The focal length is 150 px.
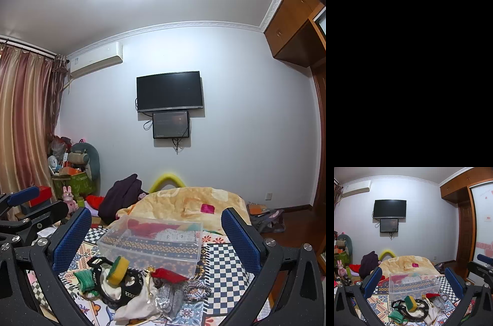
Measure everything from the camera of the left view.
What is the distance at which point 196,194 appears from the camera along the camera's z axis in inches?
38.29

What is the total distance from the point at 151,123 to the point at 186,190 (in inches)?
40.28

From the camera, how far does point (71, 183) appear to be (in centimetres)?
154.1

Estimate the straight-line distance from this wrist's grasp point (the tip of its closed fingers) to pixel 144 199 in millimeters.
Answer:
947

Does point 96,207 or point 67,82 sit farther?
point 67,82

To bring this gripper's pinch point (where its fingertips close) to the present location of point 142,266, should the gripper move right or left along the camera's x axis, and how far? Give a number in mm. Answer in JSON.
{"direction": "left", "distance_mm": 43}

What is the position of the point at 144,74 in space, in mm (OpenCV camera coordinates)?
(-213, -1088, 1667)

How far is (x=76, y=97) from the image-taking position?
1.898 meters

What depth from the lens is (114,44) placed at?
1.531m

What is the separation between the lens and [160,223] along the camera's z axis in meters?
0.455

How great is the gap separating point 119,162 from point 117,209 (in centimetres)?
101.2

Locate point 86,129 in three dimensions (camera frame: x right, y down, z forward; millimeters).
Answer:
(-1054, -463, 1932)

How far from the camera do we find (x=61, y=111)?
1.982 m

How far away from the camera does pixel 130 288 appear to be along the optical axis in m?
0.223

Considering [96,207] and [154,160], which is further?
[154,160]

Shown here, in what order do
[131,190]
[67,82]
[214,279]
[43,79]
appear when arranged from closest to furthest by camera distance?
[214,279] → [131,190] → [43,79] → [67,82]

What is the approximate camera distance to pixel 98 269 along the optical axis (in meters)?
0.260

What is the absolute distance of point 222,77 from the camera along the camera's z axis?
150.2cm

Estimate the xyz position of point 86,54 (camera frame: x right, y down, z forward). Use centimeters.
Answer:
(-108.1, -157.3, 163.2)

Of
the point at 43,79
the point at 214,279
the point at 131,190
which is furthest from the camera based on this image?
the point at 43,79

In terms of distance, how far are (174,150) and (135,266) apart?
1.493 m

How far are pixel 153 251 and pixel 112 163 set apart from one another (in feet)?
5.429

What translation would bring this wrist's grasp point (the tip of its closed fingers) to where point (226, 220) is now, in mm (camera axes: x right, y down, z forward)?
(53, 3, -24)

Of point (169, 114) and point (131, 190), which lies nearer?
point (131, 190)

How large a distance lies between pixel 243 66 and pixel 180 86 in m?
0.850

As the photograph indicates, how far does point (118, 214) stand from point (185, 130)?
1.105 meters

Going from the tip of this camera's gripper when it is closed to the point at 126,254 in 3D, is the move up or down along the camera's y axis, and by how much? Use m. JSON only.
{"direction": "down", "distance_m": 0.178}
